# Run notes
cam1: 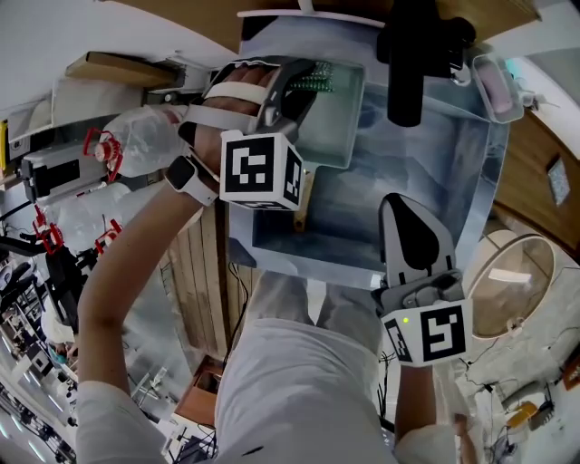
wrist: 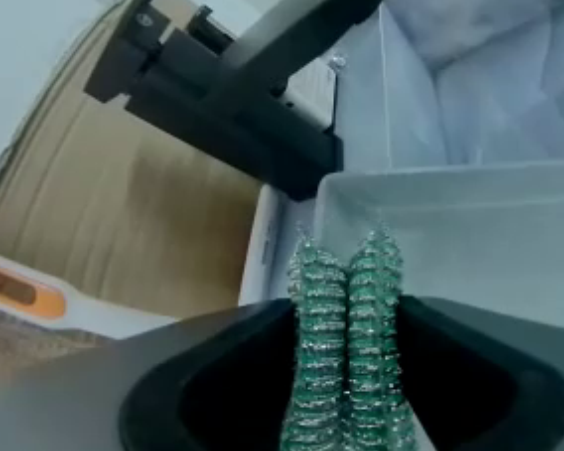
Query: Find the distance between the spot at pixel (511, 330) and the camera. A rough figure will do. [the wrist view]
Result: 0.06 meters.
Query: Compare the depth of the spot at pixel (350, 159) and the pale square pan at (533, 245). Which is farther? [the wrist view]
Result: The spot at pixel (350, 159).
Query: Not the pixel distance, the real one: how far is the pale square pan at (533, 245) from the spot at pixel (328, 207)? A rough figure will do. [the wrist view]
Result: 0.12 meters.
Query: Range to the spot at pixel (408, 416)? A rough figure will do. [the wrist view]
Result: 0.09 meters.
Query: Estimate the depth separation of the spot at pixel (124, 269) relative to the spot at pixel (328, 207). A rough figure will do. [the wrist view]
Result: 0.05 meters.
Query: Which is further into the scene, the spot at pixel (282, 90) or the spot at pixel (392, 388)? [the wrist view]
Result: The spot at pixel (282, 90).
